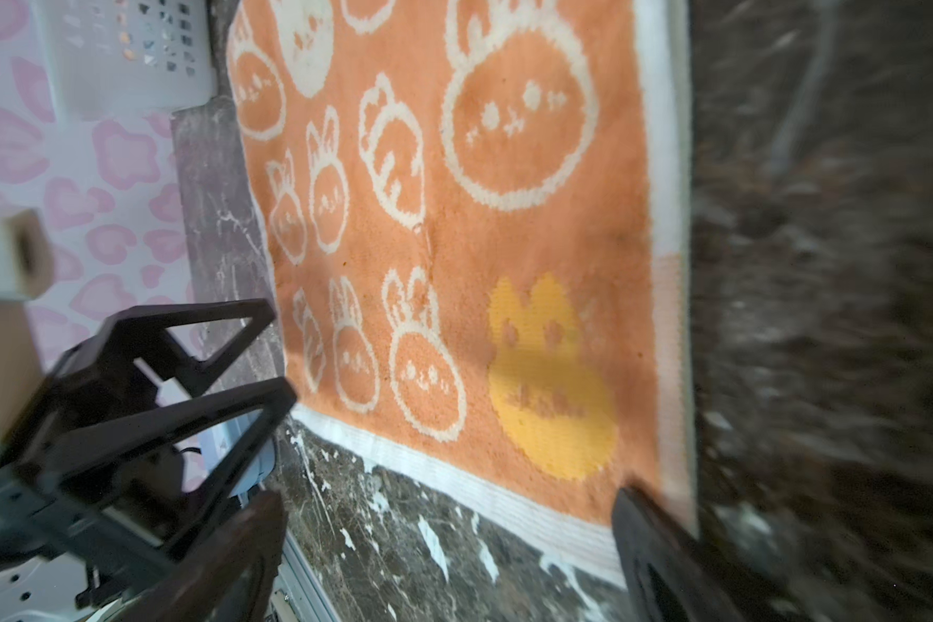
Compared with the cloth at (462, 128), the white basket at (125, 45) sits to the left in the photo.
toward the white basket at (125, 45), the camera-relative depth direction for the cloth at (462, 128): farther
